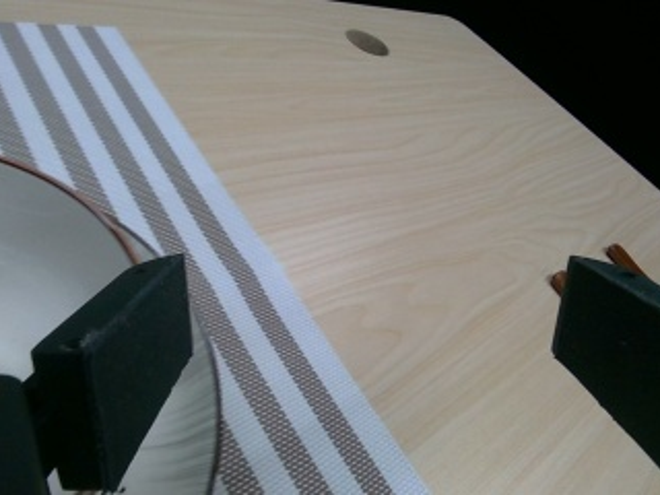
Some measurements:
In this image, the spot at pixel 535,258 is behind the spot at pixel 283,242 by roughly 0.080 metres.
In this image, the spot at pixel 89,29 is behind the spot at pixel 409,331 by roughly 0.067 metres.
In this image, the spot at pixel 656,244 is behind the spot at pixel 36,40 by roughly 0.138 metres.
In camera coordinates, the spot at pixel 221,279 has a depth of 0.216 metres.
